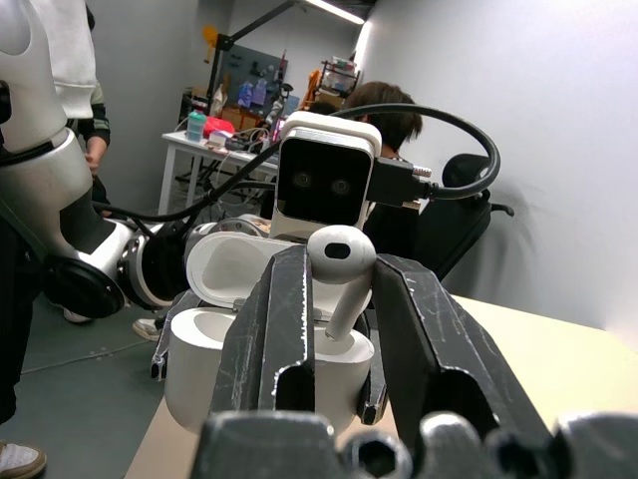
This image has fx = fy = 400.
Prompt: Distance from camera to the surface at (324, 191): does it exceed 0.09 meters?
Response: Yes.

Prompt: Let me know the depth of the surface at (364, 408). Report lengths in m. Round it.
Response: 0.12

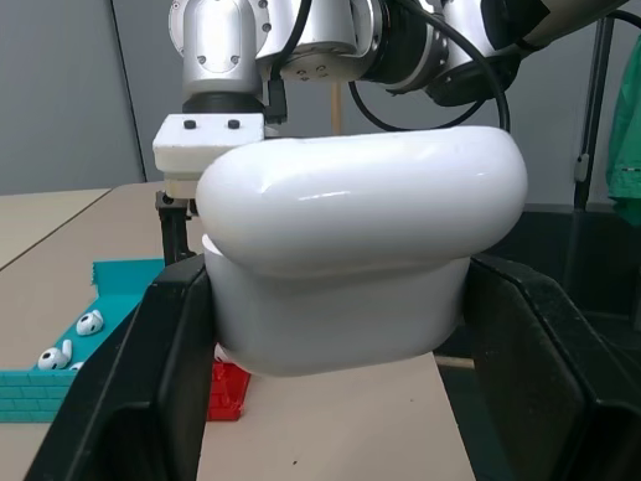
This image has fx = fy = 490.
Prompt: Distance from camera to the surface at (325, 187): does it exceed 0.03 meters?
Response: Yes.

Prompt: Let me know the depth of the surface at (414, 310). Report lengths in m. Round it.
Response: 0.09

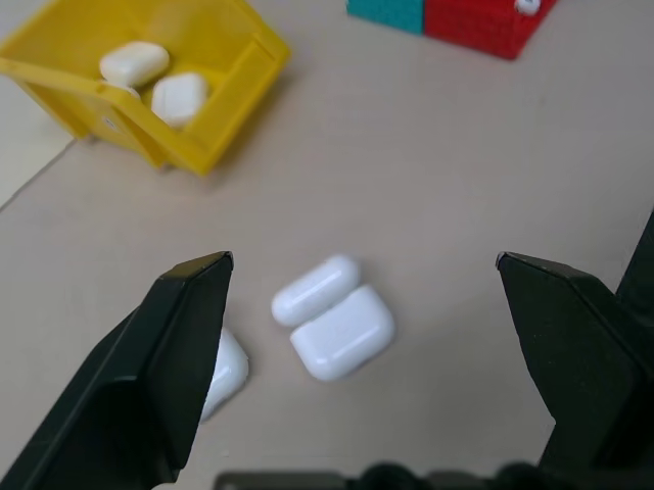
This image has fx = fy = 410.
Prompt: Distance from camera to the surface at (381, 15): does it exceed 0.6 meters?
Response: No.

Prompt: Let me know the depth of the surface at (539, 41). Report lengths in m. Round it.
Response: 0.28

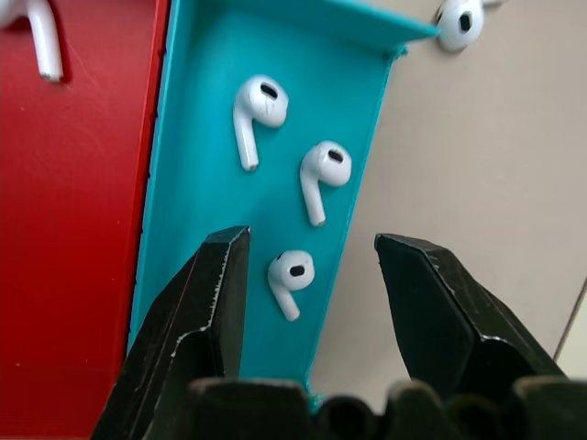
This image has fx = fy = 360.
Prompt: Distance from camera to the surface at (238, 187): does it exceed 0.27 meters?
Response: No.

Prompt: Let me know the depth of the surface at (300, 249). Report lengths in m. Round it.
Response: 0.15

